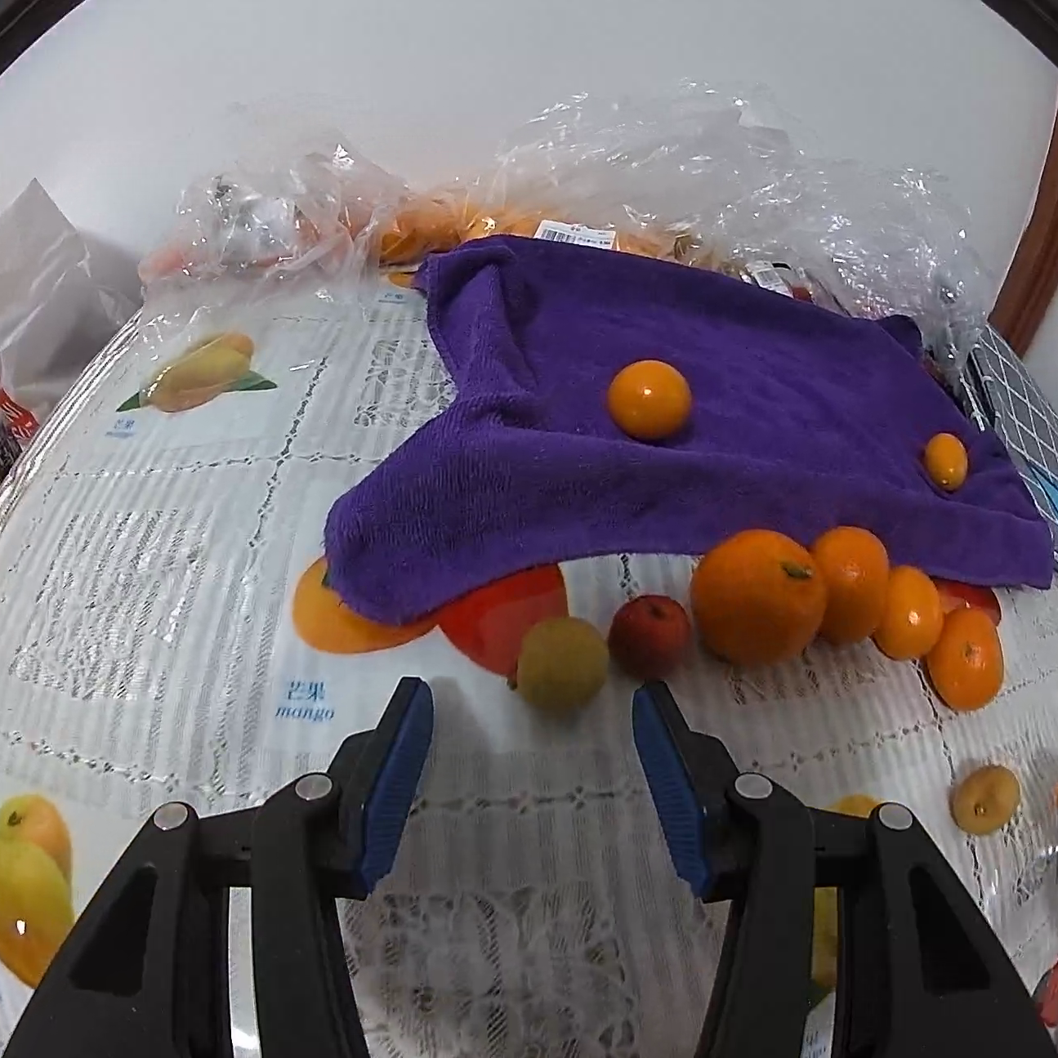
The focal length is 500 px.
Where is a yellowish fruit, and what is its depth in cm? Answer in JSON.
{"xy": [564, 653], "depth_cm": 12.2}
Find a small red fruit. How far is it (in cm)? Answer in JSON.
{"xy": [651, 628], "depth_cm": 13.1}
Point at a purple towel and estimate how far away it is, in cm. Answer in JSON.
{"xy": [819, 410], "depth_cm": 25.2}
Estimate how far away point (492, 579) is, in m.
0.152
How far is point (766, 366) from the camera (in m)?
0.273
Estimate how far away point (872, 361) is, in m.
0.301
